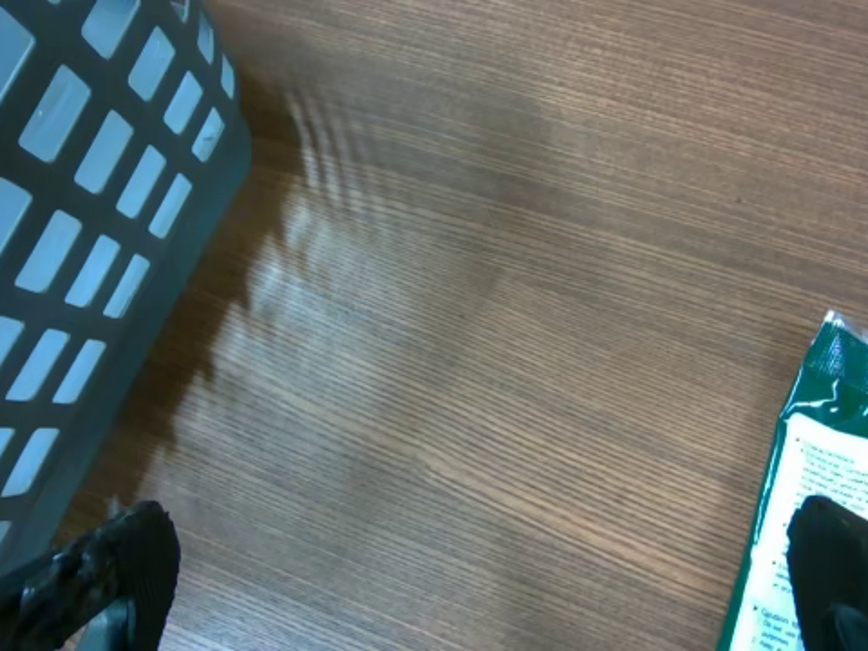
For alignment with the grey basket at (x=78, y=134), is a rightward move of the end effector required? No.
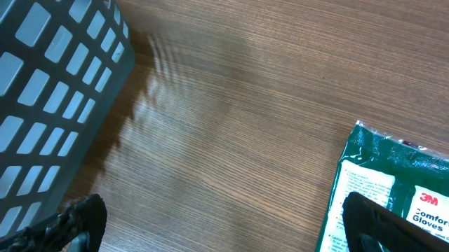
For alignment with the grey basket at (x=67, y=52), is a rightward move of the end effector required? No.
